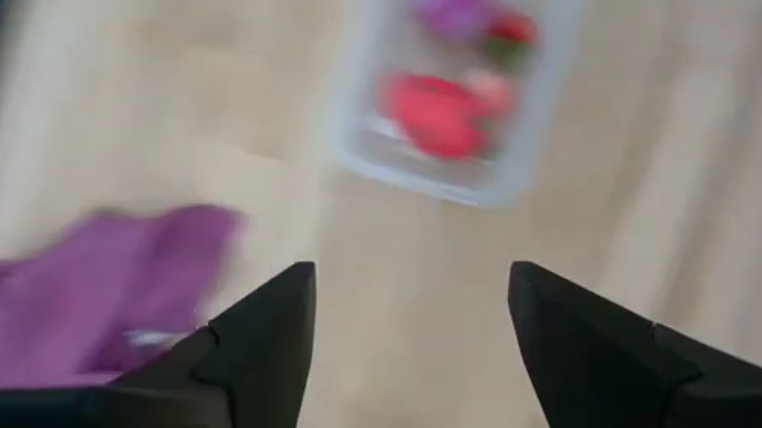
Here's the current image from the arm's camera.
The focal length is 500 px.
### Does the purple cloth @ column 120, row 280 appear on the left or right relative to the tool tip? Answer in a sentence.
It's left for the purple cloth @ column 120, row 280.

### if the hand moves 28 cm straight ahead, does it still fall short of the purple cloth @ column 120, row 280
Nope

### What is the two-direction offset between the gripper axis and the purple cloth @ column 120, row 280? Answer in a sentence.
The gripper should go 19.4 cm left and 12.1 cm down.

